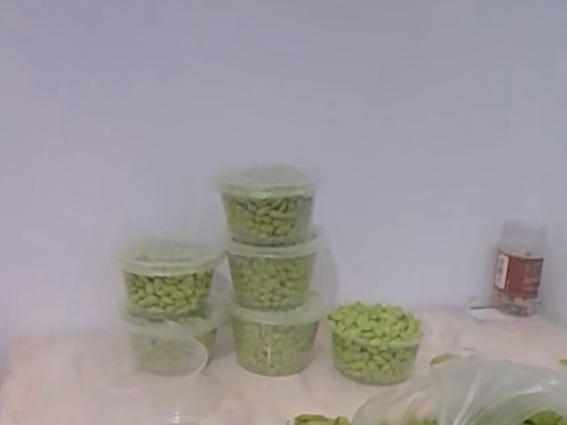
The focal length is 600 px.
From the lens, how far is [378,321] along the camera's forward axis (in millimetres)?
669

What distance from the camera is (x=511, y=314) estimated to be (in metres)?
0.882

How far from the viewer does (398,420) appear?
53.6 centimetres

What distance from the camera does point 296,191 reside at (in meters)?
0.583

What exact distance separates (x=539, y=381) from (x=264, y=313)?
291 mm

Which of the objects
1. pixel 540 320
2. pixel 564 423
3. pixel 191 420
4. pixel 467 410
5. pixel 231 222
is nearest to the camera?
pixel 467 410

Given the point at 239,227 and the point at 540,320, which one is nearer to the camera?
the point at 239,227

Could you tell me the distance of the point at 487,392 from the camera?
42.6cm

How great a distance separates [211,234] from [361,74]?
1.238 ft

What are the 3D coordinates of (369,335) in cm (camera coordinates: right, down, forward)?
(9.0, 12.8, 62.8)

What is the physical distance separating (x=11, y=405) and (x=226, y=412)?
0.659 ft

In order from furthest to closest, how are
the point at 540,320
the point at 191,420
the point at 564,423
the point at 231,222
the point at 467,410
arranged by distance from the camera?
the point at 540,320
the point at 231,222
the point at 191,420
the point at 564,423
the point at 467,410

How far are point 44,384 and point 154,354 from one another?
112 mm

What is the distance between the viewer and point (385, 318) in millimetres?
679

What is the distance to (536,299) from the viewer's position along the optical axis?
33.64 inches

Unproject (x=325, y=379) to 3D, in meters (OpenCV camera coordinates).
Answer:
(0.046, 0.183, 0.658)

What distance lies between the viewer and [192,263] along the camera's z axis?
1.980 feet

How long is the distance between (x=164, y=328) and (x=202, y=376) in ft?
0.224

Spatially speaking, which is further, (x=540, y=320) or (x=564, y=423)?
(x=540, y=320)

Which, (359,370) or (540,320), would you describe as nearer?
(359,370)

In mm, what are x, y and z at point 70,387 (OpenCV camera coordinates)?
(-214, 176, 607)

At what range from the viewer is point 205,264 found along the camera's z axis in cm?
60.2

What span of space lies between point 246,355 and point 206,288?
0.090 m
